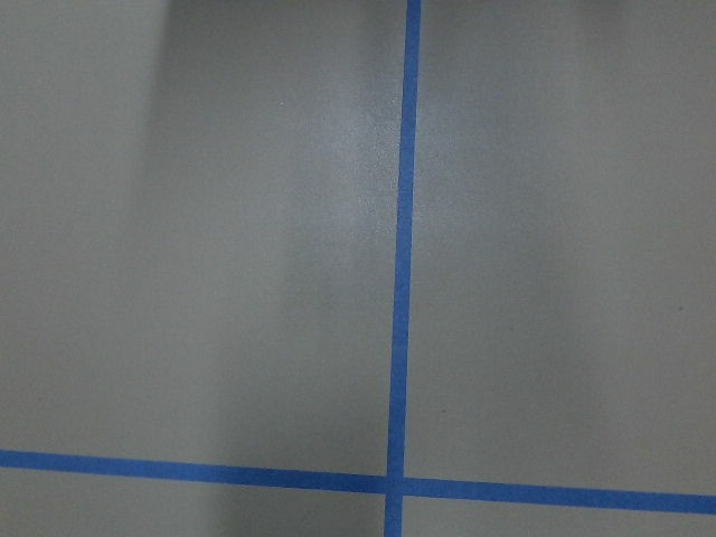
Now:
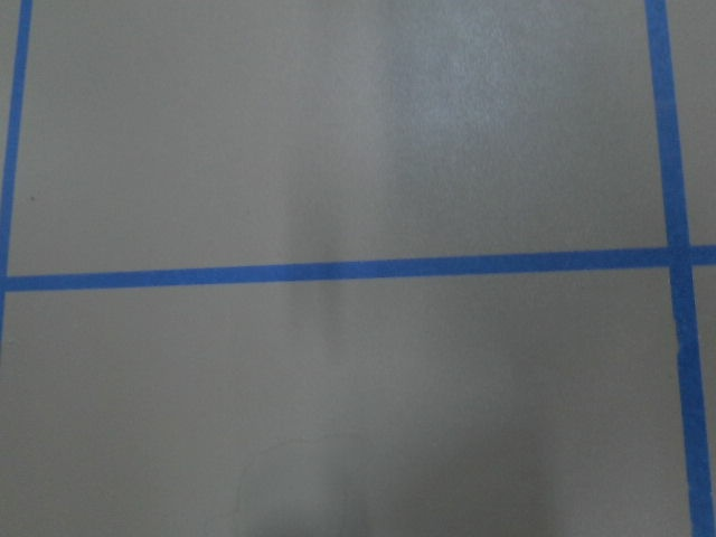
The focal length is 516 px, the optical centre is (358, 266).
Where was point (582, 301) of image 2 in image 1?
[316, 517]
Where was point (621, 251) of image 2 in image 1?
[352, 474]
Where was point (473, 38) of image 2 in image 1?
[260, 268]
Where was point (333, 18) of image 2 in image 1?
[147, 228]
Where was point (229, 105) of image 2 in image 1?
[41, 293]
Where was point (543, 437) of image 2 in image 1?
out of view
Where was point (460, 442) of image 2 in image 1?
out of view
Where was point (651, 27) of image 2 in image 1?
[398, 282]
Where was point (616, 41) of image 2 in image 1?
[371, 290]
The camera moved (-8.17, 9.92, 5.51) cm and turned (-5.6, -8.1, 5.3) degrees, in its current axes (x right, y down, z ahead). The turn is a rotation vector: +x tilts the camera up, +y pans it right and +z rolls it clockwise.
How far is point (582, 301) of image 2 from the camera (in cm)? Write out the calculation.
In image 1: (316, 517)
Lens distortion: small
With the camera's turn undone = (316, 517) rotated by (5.6, 8.1, -5.3) degrees = (409, 457)
Parallax in x = 409 - 582 = -173 px
Pixels from centre = 409 - 358 = 51 px
Depth = (focal length * move right - pixels from centre * move ahead) / parallax = (516 * (-8.17) - 51 * 5.51) / (-173) = (-4215.72 - 281.01) / (-173) = -4496.73 / (-173) = 26.0 cm
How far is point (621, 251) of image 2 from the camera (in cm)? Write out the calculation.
In image 1: (352, 474)
Lens distortion: small
With the camera's turn undone = (352, 474) rotated by (5.6, 8.1, -5.3) degrees = (441, 416)
Parallax in x = 441 - 621 = -180 px
Pixels from centre = 441 - 358 = 83 px
Depth = (focal length * move right - pixels from centre * move ahead) / parallax = (516 * (-8.17) - 83 * 5.51) / (-180) = (-4215.72 - 457.33) / (-180) = -4673.05 / (-180) = 26.0 cm
